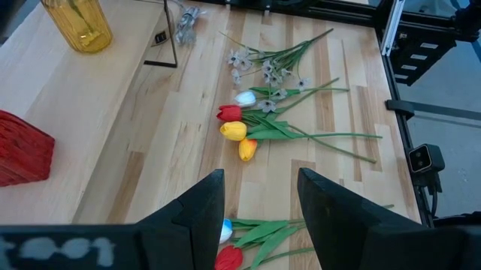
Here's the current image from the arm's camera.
Required end-effector translation to the green stem at pixel x=303, y=250?
1: 8.6 centimetres left / 24.4 centimetres down / 20.2 centimetres forward 2: 8.6 centimetres right / 24.4 centimetres up / 20.2 centimetres forward 3: 8.6 centimetres left / 24.4 centimetres up / 20.2 centimetres forward 4: 8.6 centimetres right / 24.4 centimetres down / 20.2 centimetres forward
4
left shift needed to align gripper with the small red vase?
1: No 2: Yes
2
Where is the small white blossom at pixel x=266, y=105 left-right relative to the gripper fingers, and how far?
1: 3.7 centimetres right 2: 3.7 centimetres left
1
How far does the TCP still need to travel forward to reach the level of the small red vase?
1: 6.2 centimetres 2: 12.4 centimetres
2
Measured only along the gripper's pointing direction, how far away from the fingertips is the small white blossom at pixel x=266, y=105?
1: 8.7 centimetres 2: 18.2 centimetres 3: 4.2 centimetres 4: 38.0 centimetres
4
